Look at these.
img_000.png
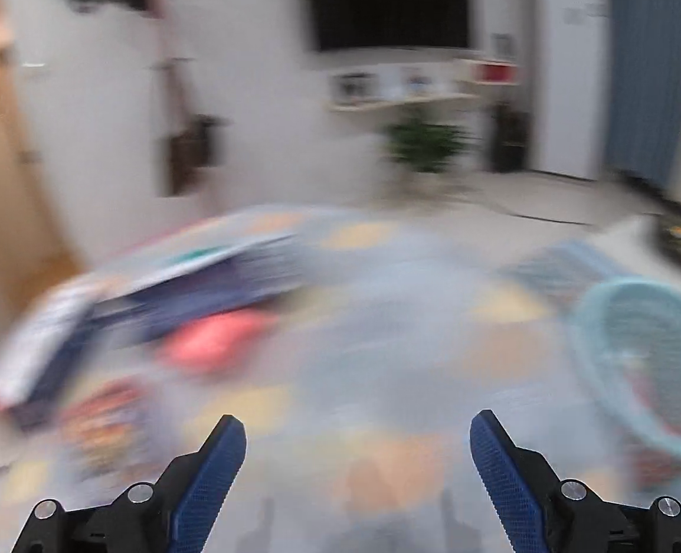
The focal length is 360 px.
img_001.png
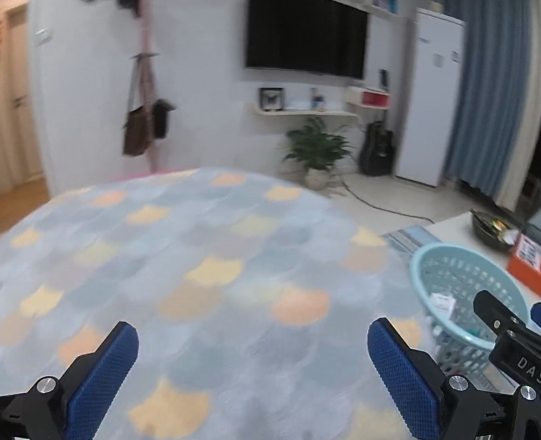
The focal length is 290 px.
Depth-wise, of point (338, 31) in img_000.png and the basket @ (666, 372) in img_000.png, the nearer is the basket @ (666, 372) in img_000.png.
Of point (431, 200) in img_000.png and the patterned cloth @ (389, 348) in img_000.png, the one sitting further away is point (431, 200) in img_000.png.
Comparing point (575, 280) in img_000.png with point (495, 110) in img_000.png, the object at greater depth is point (495, 110) in img_000.png.
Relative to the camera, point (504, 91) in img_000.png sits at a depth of 2.1 m.
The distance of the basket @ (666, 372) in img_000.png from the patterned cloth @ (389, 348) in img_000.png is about 0.4 m.
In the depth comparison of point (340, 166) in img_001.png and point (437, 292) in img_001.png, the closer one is point (437, 292) in img_001.png.
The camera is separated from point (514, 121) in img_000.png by 2.2 m.
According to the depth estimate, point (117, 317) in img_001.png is 0.2 m from the camera.
